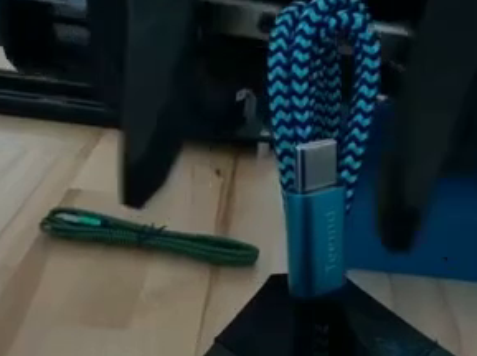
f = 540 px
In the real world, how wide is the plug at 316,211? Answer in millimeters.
10 mm.
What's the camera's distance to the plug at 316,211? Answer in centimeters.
9.5 cm.
